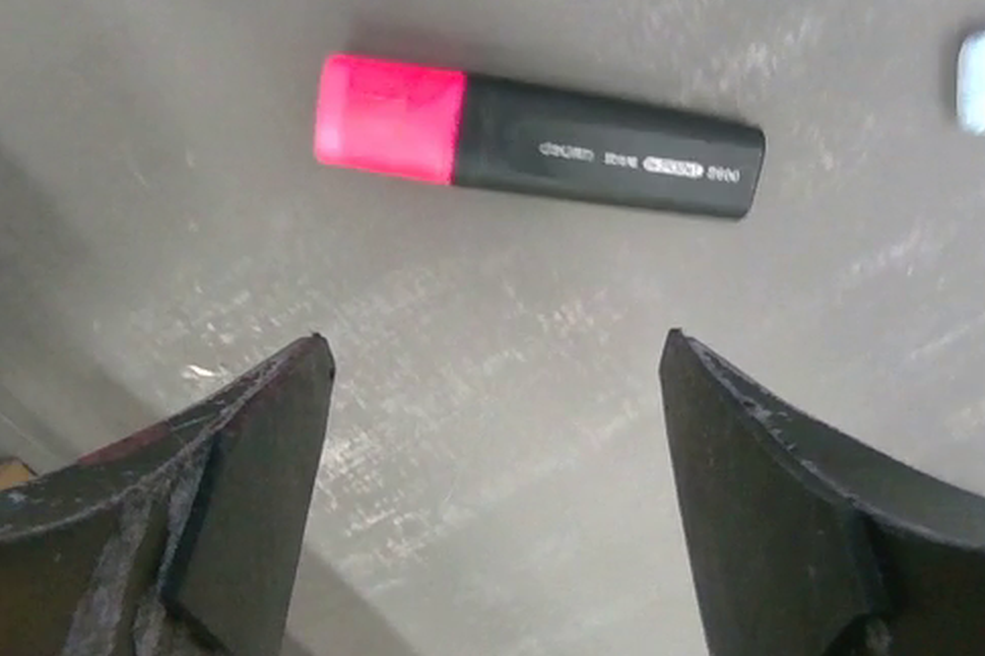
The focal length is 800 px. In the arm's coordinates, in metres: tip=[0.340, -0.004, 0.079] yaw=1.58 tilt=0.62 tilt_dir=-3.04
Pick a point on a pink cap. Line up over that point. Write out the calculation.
Pink cap: at (386, 114)
Spot straight below the gripper: (514, 260)
Error right in the picture: about -0.029 m
Error up in the picture: about 0.039 m
Picture right, in the arm's axes = (cos(yaw), sin(yaw)) = (cos(1.58), sin(1.58)) = (-0.009, 1.000)
Picture up, in the arm's axes = (-sin(yaw), cos(yaw)) = (-1.000, -0.009)
Move = error right * picture right + error up * picture up = -0.029 * (-0.009, 1.000) + 0.039 * (-1.000, -0.009) = (-0.039, -0.029) m
Target = tip + move = (0.340, -0.004) + (-0.039, -0.029) = (0.301, -0.033) m
Distance to move = sqrt((-0.039)^2 + (-0.029)^2) = 0.049 m
Lined up to begin with (within 0.02 m)? 0.049 >= 0.02, so no
